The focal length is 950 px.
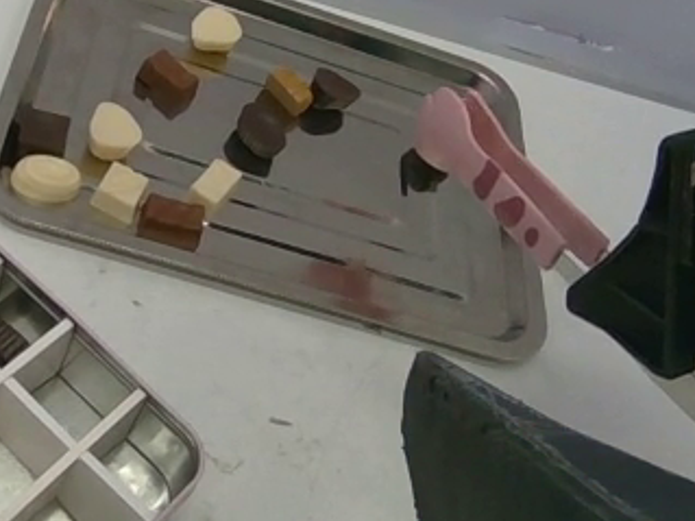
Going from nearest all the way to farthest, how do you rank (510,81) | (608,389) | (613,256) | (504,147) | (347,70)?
(613,256)
(504,147)
(608,389)
(347,70)
(510,81)

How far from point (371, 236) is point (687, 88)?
0.38 metres

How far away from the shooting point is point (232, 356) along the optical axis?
50.3cm

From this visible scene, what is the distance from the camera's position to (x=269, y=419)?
1.611 ft

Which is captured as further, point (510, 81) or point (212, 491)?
point (510, 81)

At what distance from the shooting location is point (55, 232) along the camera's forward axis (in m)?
0.49

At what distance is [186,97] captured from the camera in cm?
59.3

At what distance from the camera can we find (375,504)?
49.0 centimetres

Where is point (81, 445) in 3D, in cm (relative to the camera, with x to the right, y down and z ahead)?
(-11.0, 7.7, 37.9)

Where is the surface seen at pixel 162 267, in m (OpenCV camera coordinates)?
(-0.103, 0.004, 0.514)

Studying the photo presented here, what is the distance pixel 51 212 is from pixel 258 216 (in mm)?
127

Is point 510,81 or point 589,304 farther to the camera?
point 510,81

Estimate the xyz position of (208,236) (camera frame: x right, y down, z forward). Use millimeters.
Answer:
(-81, -14, 543)

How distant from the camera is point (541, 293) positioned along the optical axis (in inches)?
24.40

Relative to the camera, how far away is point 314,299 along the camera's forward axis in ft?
1.79

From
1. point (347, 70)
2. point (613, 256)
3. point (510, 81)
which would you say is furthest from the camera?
point (510, 81)

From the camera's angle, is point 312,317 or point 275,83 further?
point 275,83

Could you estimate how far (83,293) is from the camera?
485mm

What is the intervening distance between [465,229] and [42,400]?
0.31 m

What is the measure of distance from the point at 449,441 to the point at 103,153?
0.44m

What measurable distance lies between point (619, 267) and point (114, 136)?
0.28 metres

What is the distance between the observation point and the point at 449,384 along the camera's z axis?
0.13 meters

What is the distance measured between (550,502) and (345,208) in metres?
0.51
